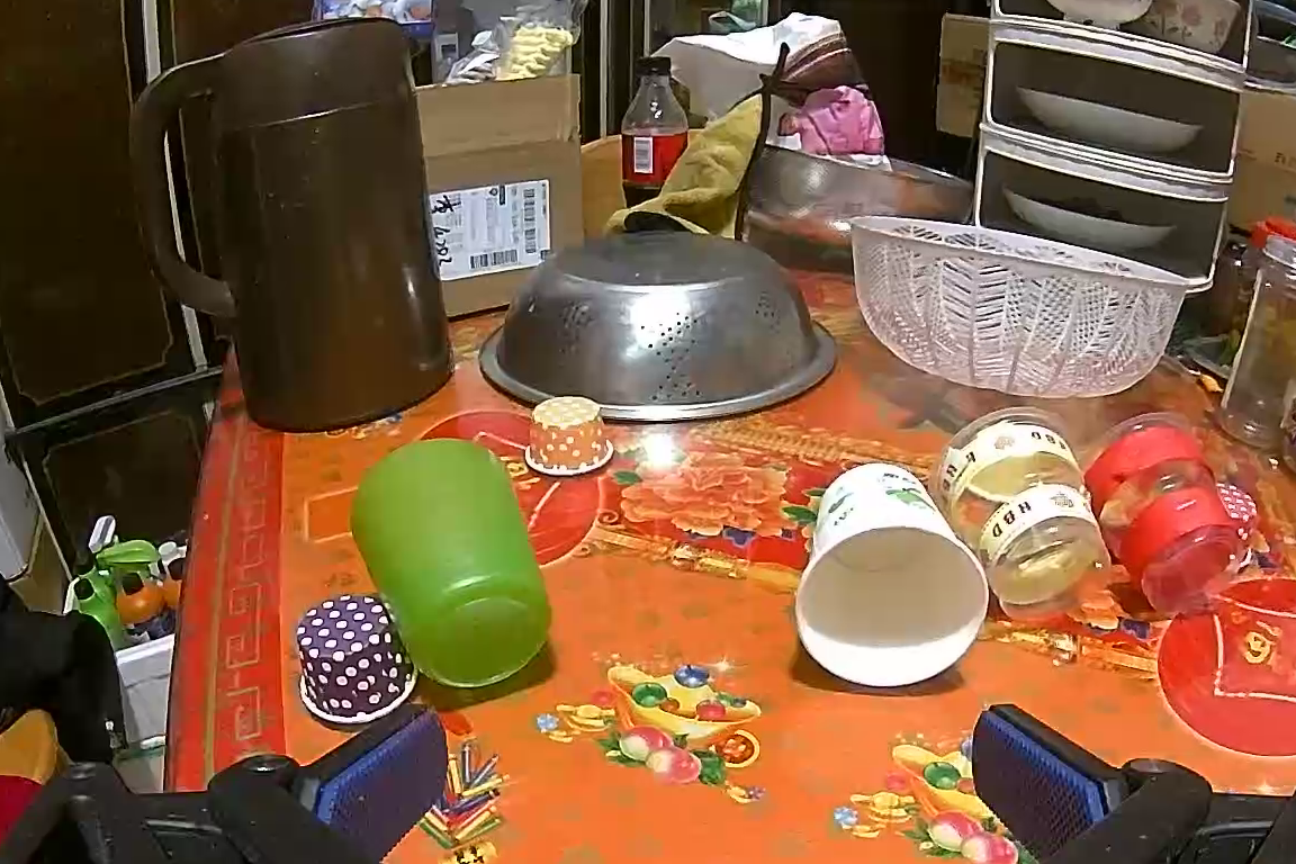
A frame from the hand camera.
The gripper's maximum opening is 5 cm. Is the green cup near (435, 518) too wide to go between the fingers? Format: JSON
Answer:
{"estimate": true}
With the green cup near (435, 518) as reference, answer right or left: where is the white paper cup near (891, 599) in the image? Format: JSON
Answer:
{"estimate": "right"}
